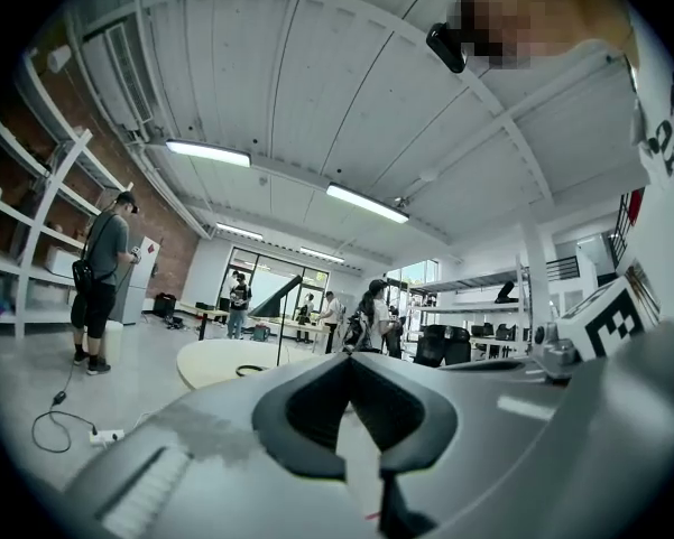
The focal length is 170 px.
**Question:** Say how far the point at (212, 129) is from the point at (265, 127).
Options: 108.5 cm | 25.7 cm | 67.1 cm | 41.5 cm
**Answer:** 67.1 cm

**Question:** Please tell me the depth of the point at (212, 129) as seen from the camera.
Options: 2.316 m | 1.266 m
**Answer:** 1.266 m

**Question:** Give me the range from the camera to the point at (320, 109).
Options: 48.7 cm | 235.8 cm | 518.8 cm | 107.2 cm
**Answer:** 107.2 cm

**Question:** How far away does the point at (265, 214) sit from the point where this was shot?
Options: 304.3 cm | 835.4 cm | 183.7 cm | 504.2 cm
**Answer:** 304.3 cm

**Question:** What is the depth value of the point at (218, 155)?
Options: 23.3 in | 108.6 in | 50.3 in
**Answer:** 50.3 in

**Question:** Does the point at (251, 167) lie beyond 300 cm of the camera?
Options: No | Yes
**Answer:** No

